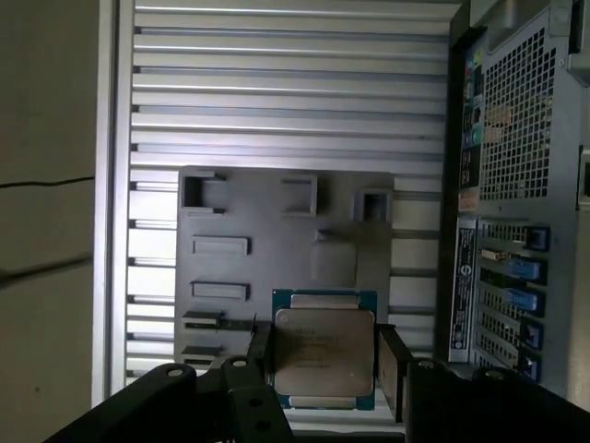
Q: Give the depth of the spot at pixel (79, 93) relative to the camera.
A: 1.20 meters
Q: How far are the spot at pixel (91, 207) and the spot at pixel (35, 238) from each other?
A: 0.22 meters
Q: Would the spot at pixel (35, 238) be farther from the viewpoint than the spot at pixel (238, 410)? (yes/no)
A: Yes
